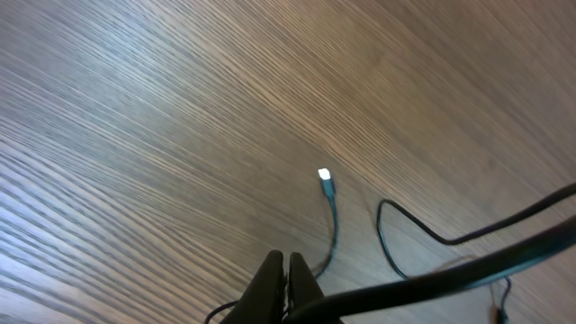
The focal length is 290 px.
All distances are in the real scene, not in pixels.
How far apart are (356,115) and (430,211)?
0.416ft

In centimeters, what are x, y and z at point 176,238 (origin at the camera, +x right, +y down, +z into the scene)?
(-8.7, 5.9, 22.7)

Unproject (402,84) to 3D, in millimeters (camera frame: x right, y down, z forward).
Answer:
(104, -72, 266)

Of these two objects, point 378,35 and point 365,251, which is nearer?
point 378,35

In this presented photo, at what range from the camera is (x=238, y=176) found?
0.770 feet

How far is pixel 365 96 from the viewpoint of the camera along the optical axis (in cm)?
25.7

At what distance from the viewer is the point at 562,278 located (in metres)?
0.355

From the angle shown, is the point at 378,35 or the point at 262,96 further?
the point at 378,35

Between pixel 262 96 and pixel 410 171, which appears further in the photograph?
pixel 410 171

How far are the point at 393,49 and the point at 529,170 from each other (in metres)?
0.215

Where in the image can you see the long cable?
(335, 220)

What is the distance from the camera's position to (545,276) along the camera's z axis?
34.7cm

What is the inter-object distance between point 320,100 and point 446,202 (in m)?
0.169

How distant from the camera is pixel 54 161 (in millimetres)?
200

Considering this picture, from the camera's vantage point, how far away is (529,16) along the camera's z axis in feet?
0.972

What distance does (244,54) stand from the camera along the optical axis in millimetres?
225

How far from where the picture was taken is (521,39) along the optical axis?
297mm

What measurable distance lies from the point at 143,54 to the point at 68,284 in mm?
176
